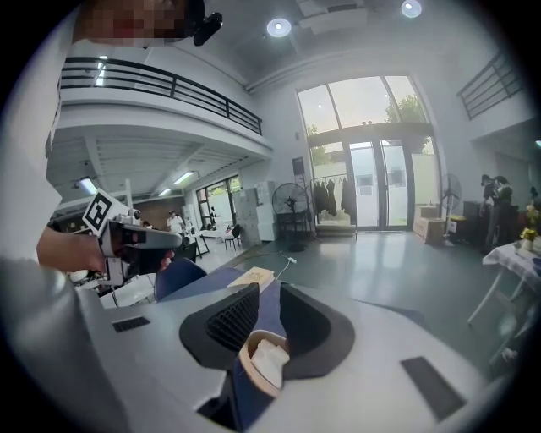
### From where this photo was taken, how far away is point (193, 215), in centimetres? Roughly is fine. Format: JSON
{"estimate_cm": 572}

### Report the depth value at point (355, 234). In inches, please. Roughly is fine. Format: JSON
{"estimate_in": 115}

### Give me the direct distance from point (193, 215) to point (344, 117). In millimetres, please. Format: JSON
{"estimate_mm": 7013}

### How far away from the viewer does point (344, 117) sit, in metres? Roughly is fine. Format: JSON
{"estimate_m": 2.53}

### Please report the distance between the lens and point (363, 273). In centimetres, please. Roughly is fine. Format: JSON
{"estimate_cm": 159}

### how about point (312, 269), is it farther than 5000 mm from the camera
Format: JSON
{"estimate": false}

